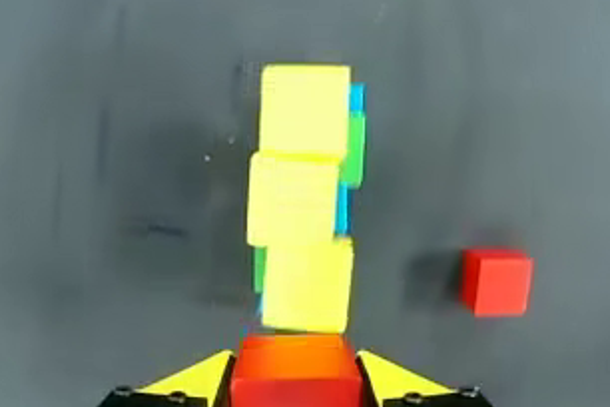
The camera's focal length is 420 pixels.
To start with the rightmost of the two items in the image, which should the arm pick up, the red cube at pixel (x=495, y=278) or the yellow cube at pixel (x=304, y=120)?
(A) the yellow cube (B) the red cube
B
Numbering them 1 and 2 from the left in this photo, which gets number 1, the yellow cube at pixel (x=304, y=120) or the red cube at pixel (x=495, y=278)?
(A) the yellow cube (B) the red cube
A
